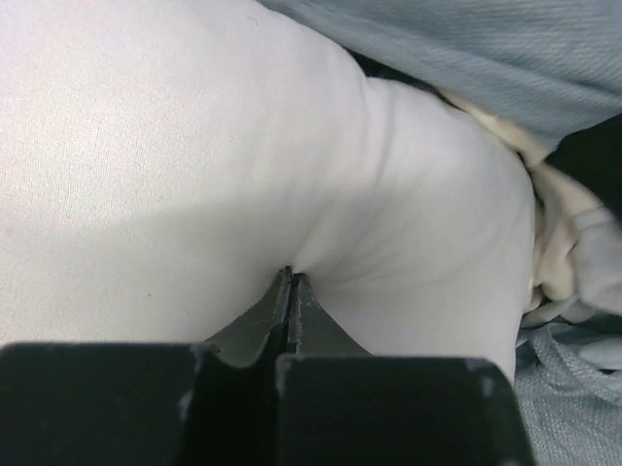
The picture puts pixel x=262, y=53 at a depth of 121 millimeters.
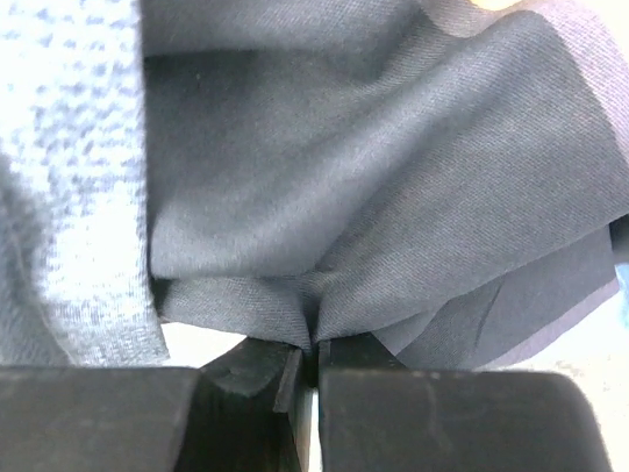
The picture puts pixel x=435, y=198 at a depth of 94 millimeters.
